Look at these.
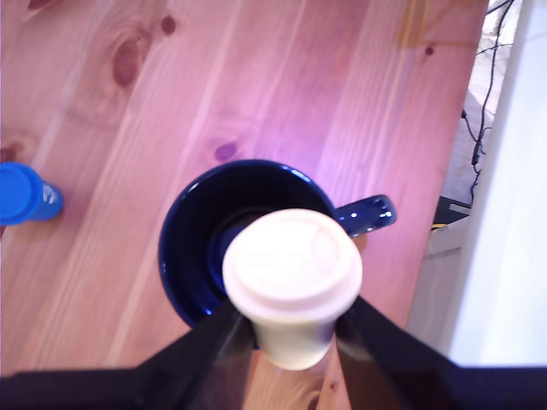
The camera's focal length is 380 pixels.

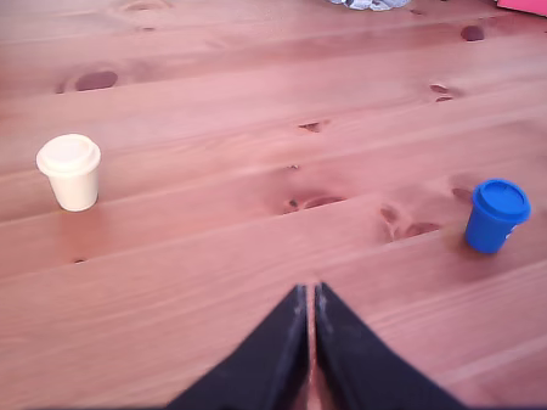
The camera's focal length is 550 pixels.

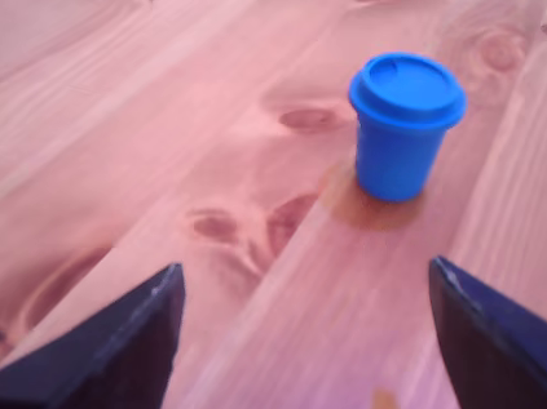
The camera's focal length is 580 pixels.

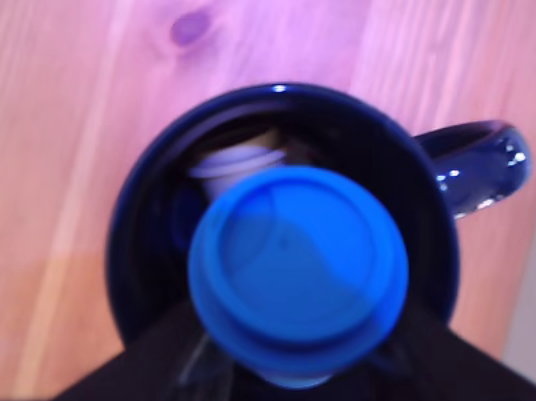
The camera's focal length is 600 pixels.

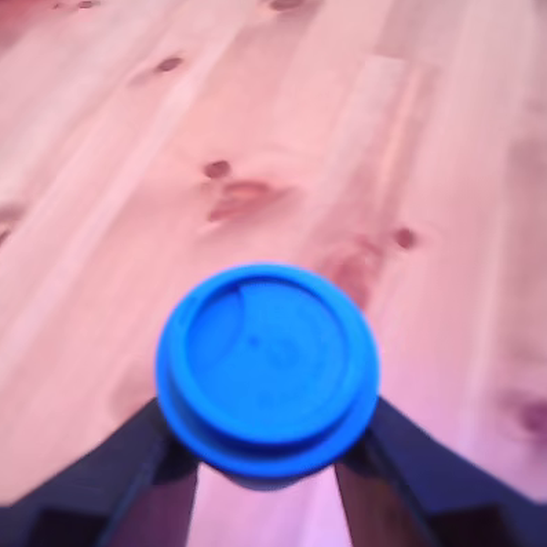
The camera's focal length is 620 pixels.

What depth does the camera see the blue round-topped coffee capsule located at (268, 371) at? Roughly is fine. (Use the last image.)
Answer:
The blue round-topped coffee capsule located at (268, 371) sits about 96 millimetres away.
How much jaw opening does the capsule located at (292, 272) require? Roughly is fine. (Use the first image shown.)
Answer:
Maybe 33 millimetres.
